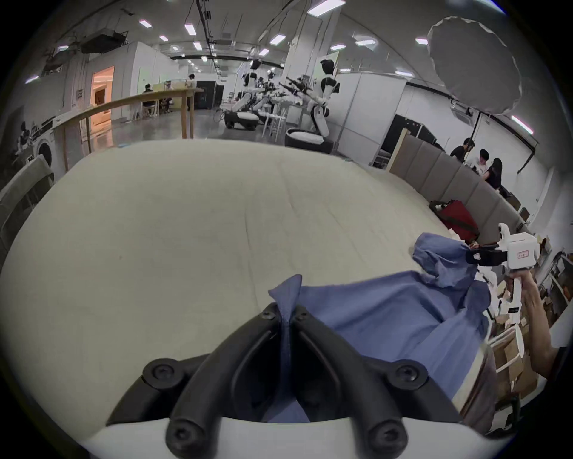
<question>What's the distance to the spot at pixel (x=229, y=183) from the camera position? No need to be exact.</question>
<answer>407 millimetres</answer>
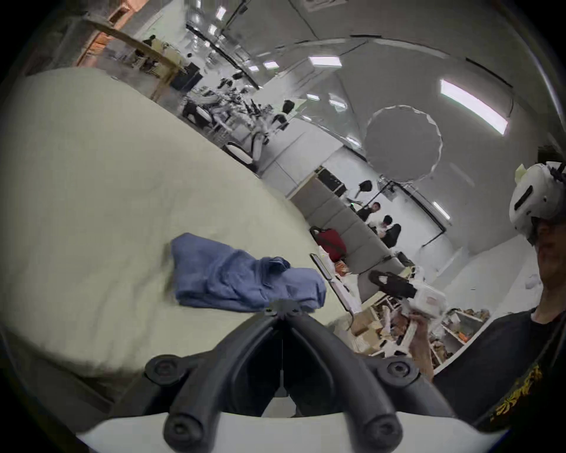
<question>What's the distance to the spot at pixel (x=335, y=288) from the camera position? No need to be exact.</question>
<answer>715 millimetres</answer>
